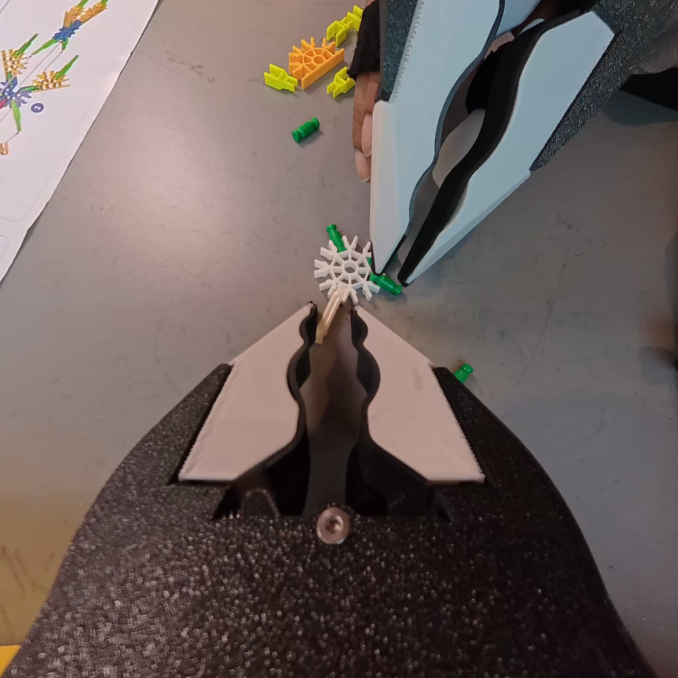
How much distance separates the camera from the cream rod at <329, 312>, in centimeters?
I'd say 15.0 centimeters.

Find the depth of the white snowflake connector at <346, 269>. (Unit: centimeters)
About 16.0 centimeters from the camera.

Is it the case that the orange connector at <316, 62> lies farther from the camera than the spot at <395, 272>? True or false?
true

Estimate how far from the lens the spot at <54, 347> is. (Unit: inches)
Depth: 5.6 inches.

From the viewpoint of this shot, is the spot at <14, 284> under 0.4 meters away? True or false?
true

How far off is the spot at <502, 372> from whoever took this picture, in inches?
I'd say 6.1 inches.

